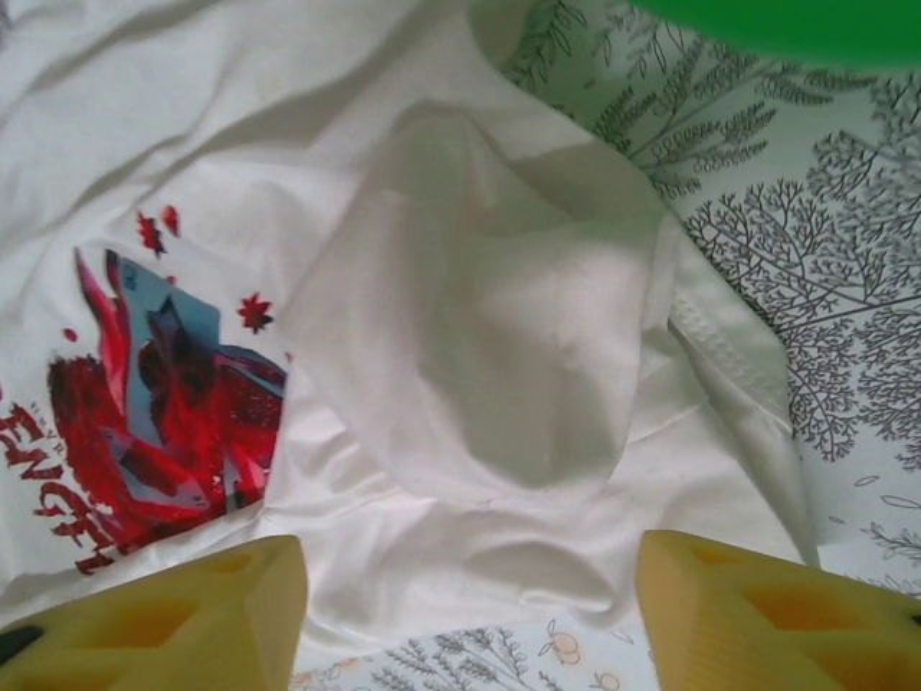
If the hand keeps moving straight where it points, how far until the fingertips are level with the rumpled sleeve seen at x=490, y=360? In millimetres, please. 54
